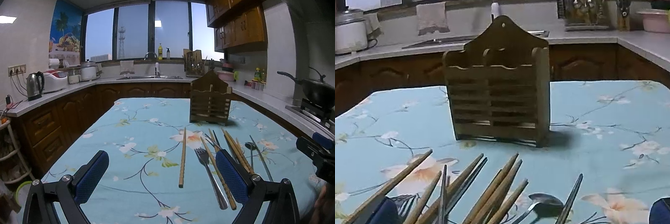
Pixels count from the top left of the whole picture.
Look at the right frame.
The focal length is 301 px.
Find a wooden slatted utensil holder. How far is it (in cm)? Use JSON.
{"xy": [499, 93], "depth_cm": 40.3}
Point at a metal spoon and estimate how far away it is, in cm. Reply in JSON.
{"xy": [545, 199], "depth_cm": 27.2}
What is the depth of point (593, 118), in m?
0.486
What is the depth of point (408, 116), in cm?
55.4
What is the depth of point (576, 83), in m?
0.692
